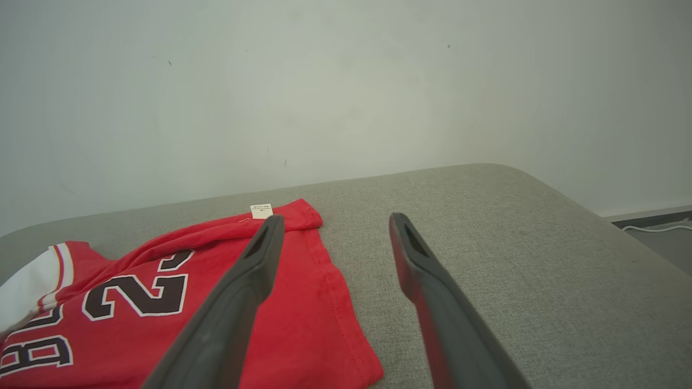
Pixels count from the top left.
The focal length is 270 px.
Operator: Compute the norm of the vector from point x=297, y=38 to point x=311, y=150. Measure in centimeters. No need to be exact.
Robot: 21 centimeters.
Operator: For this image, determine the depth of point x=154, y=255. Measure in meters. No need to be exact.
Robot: 0.26 meters.
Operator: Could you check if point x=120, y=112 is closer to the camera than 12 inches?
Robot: No.
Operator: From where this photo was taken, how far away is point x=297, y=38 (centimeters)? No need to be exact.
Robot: 50 centimeters.
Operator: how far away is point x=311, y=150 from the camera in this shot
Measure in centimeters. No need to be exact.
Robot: 60 centimeters.
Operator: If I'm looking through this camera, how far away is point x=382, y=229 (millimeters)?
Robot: 312 millimeters.
